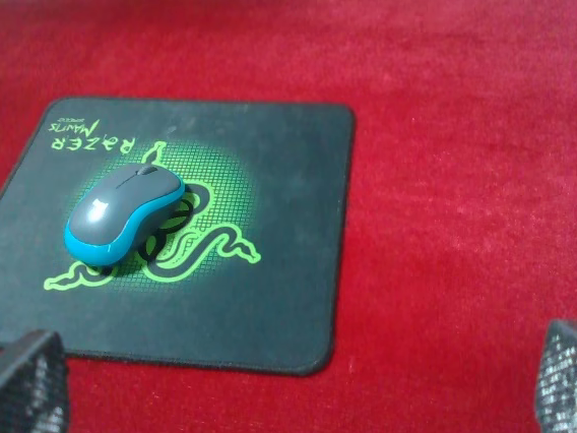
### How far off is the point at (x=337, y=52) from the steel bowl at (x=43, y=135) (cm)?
I don't see a steel bowl.

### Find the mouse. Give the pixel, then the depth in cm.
(x=123, y=212), 40.7 centimetres

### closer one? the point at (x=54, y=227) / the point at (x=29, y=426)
the point at (x=29, y=426)

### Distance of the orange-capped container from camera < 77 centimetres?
I don't see an orange-capped container.

